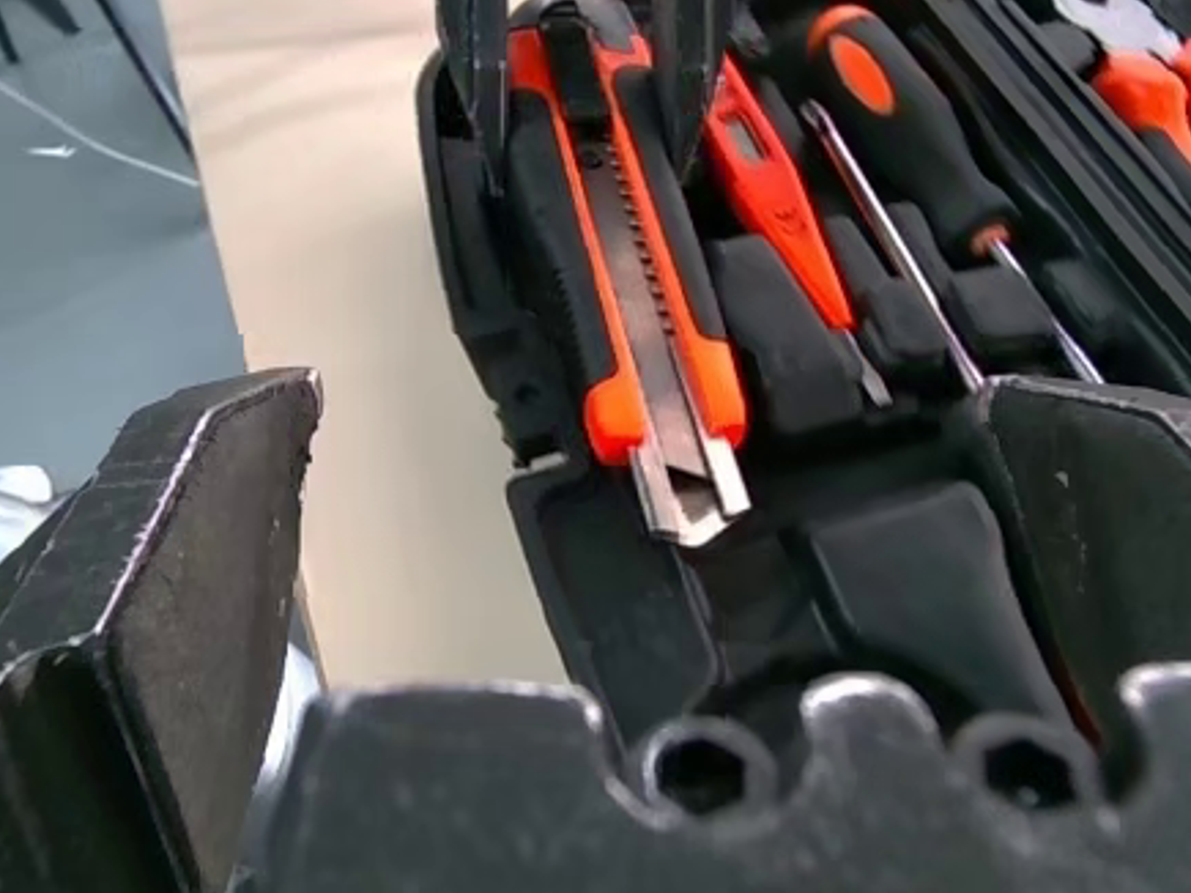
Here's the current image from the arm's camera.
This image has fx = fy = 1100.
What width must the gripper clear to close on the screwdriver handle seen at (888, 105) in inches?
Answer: Roughly 1.0 inches
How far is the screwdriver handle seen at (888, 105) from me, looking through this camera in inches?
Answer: Roughly 10.4 inches
